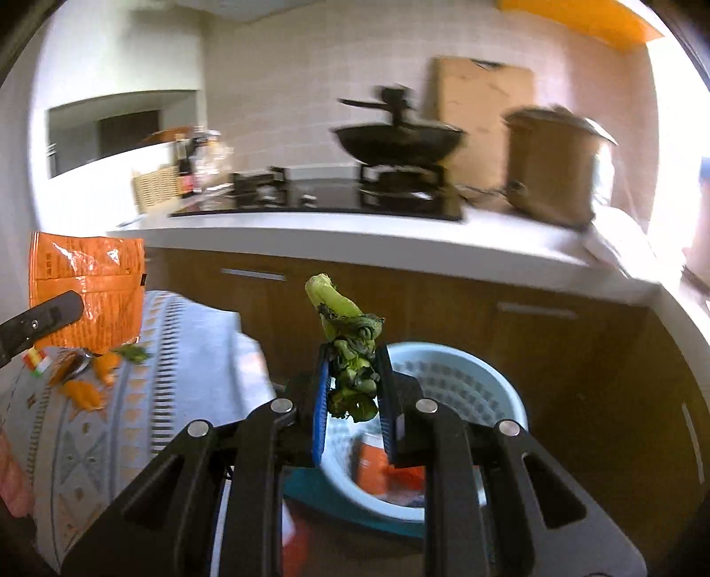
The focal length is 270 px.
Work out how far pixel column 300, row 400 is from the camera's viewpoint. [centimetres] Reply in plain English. The camera sees pixel column 300, row 400 at a depth of 8.3 centimetres.
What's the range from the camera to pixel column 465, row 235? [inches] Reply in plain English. From the viewpoint of this photo, pixel column 465, row 235 is 14.2 inches away.
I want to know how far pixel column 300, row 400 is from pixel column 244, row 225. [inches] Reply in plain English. Measured in 3D, the distance from pixel column 300, row 400 to pixel column 244, row 225 is 16.7 inches.
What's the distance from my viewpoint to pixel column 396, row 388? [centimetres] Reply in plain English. Pixel column 396, row 388 is at a depth of 8.9 centimetres.
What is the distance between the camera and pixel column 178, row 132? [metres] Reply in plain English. Pixel column 178, row 132 lies at roughly 0.856 metres from the camera.
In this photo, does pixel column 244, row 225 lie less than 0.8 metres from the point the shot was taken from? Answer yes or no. yes
